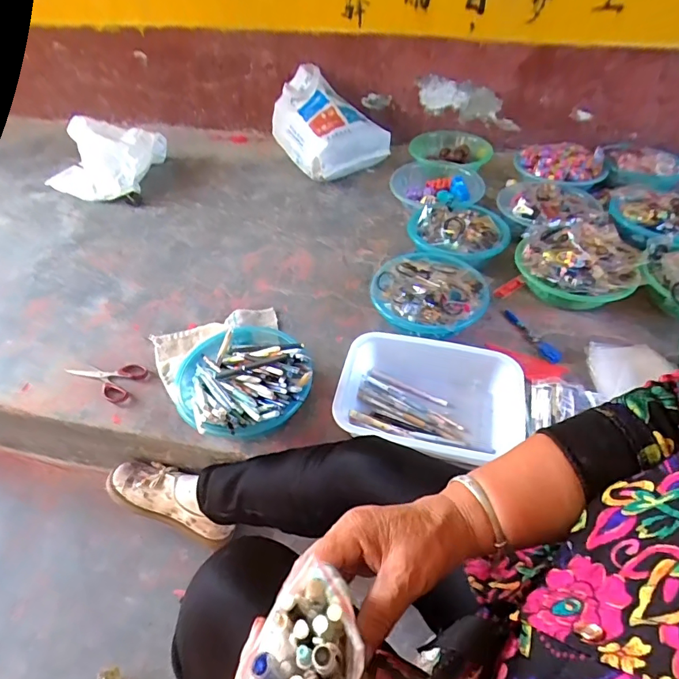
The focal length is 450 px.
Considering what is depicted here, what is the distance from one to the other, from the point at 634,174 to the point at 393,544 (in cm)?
135.2

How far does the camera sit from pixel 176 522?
0.79 metres

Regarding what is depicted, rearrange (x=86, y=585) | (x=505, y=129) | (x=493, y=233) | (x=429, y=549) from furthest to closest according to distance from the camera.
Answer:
(x=505, y=129), (x=493, y=233), (x=86, y=585), (x=429, y=549)

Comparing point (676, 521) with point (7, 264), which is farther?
point (7, 264)

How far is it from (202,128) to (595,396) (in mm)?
1690

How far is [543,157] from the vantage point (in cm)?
126.5

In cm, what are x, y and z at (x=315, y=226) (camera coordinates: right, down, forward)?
(-6.6, -31.1, 123.5)

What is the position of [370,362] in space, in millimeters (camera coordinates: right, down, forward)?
(57, 42, 826)

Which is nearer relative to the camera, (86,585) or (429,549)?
(429,549)

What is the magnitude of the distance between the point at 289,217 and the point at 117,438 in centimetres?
75.4

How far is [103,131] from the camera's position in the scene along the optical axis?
1.40 metres

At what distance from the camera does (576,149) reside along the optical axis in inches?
49.41

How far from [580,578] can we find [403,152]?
1477mm

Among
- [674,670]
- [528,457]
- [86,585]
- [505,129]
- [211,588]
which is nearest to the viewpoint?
[674,670]

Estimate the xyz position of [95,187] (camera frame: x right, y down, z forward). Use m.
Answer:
(-0.725, -0.452, 1.330)

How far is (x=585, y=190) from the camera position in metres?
1.17

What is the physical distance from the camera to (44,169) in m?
1.50

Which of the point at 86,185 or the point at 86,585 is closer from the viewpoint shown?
the point at 86,585

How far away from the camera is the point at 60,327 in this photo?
963 millimetres

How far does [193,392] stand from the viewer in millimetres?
756

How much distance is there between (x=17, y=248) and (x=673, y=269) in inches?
61.69

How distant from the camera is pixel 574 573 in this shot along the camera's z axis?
25.5 cm

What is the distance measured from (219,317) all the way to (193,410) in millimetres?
306
